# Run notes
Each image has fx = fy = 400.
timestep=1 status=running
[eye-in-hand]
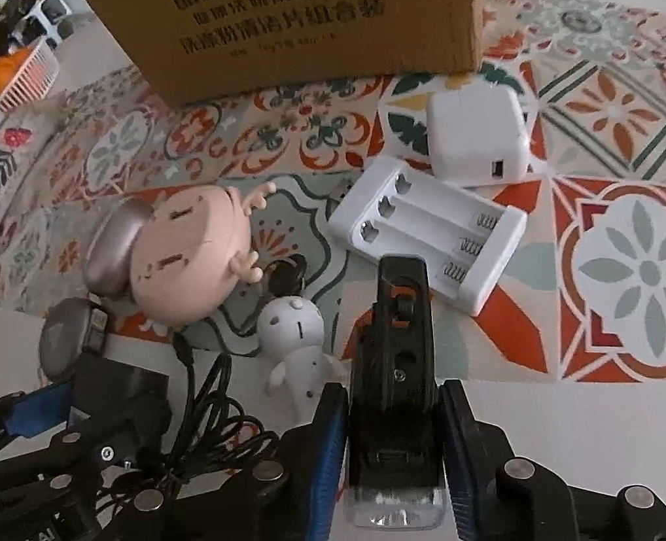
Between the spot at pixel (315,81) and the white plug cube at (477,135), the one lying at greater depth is the spot at pixel (315,81).
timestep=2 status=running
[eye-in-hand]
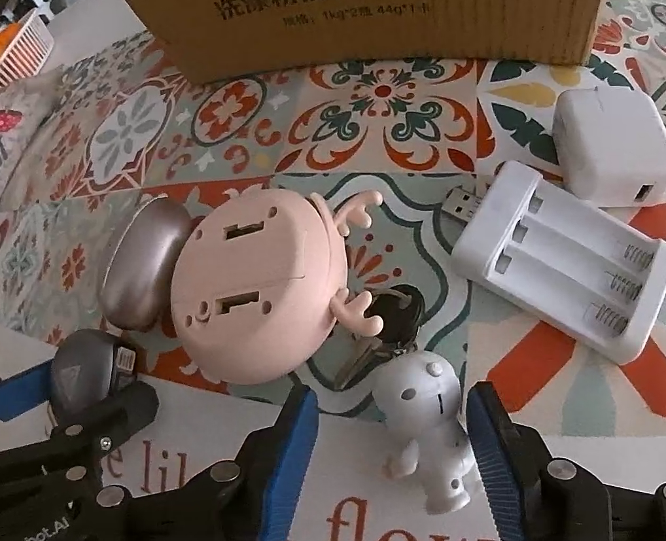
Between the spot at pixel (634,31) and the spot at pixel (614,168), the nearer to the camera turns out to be the spot at pixel (614,168).
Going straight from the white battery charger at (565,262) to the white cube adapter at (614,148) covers 0.046 m.
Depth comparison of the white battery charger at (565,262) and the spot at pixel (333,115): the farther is the spot at pixel (333,115).
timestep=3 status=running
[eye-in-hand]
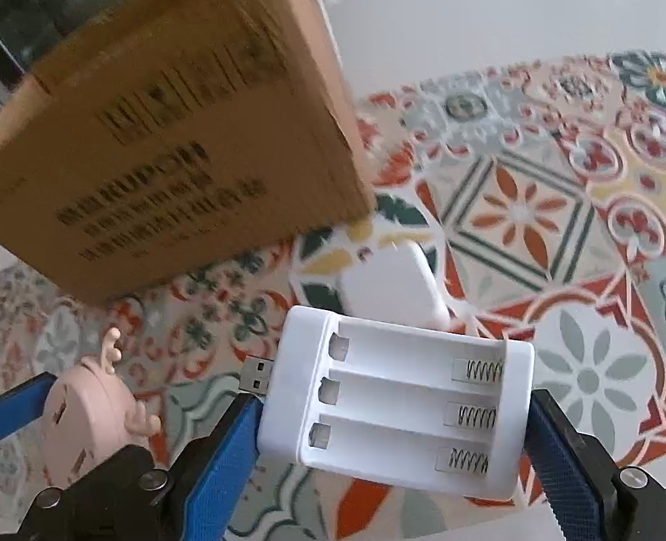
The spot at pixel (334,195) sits 0.209 m from the camera.
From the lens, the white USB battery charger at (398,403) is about 0.107 m away.
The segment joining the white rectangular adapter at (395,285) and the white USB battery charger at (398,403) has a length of 0.077 m.
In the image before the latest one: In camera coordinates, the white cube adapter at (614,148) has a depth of 0.111 m.
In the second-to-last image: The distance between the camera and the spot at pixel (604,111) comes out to 0.116 m.
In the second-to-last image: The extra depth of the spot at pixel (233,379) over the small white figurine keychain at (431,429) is 0.024 m.
